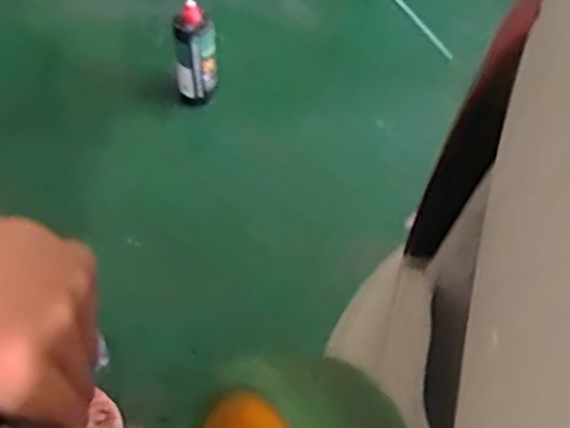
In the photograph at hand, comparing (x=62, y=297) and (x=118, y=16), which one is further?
(x=118, y=16)

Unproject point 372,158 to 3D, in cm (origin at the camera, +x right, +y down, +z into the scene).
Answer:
(18.5, -11.9, 159.1)

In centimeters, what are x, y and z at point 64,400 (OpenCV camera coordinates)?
(-9.1, 7.7, 30.5)

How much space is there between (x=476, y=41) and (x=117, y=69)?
0.861 m

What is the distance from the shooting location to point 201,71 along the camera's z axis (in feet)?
4.878

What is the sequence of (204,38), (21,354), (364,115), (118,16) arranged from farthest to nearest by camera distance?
(118,16) → (364,115) → (204,38) → (21,354)

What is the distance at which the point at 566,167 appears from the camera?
1.561ft

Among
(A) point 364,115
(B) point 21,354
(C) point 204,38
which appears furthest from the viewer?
(A) point 364,115

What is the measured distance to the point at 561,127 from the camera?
1.524 feet

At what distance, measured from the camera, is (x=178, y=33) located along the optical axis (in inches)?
55.78

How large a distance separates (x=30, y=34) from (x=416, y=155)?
1.016 meters

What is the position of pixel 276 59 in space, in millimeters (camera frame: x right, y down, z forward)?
(-19, -370, 1780)

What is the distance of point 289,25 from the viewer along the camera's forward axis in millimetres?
1773

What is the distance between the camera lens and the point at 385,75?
1674 mm

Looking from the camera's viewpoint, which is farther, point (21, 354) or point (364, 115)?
point (364, 115)

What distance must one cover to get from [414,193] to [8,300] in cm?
128.9

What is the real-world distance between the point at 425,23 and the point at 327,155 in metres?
0.414

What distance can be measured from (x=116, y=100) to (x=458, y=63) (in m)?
0.821

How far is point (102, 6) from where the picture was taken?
1.828 metres

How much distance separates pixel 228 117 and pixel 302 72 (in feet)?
0.680

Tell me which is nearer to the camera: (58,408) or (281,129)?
(58,408)

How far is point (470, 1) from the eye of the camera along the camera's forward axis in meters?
1.775

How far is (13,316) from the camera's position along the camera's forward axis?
289mm
